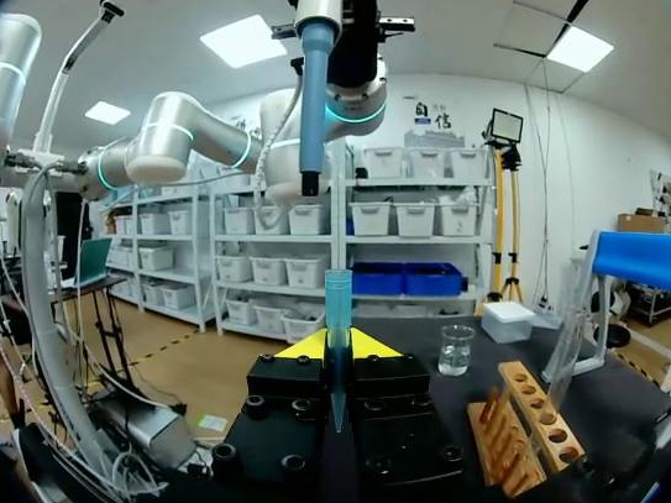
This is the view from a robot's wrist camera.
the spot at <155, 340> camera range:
76.1 in
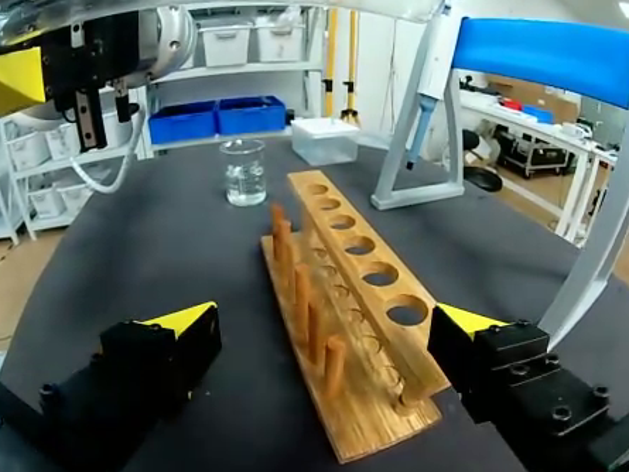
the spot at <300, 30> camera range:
56.5 in
